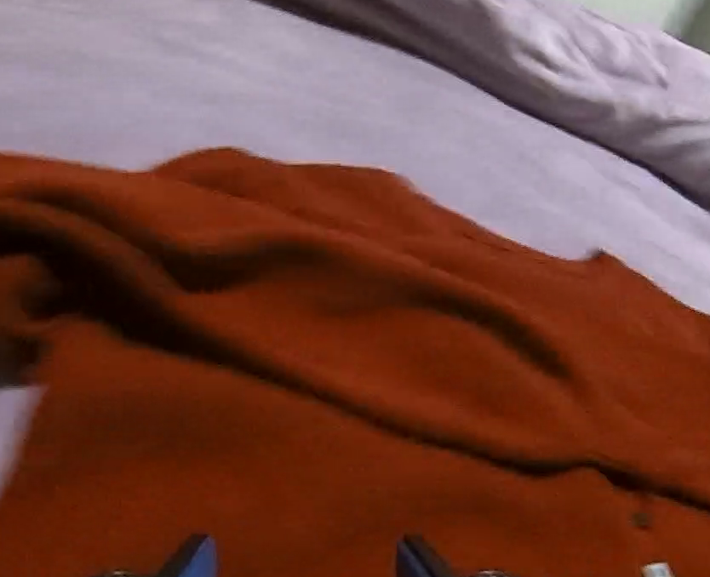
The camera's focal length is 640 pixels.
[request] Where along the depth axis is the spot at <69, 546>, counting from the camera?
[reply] 14.7 centimetres
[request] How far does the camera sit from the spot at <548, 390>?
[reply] 25.9 centimetres
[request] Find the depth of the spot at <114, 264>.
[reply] 19.9 centimetres
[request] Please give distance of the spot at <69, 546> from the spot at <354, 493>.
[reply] 8.9 centimetres
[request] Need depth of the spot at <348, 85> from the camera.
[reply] 56.7 centimetres
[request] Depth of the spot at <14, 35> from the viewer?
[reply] 42.2 centimetres
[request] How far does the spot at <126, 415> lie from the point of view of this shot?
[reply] 18.0 centimetres
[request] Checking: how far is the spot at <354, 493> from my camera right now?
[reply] 19.2 centimetres
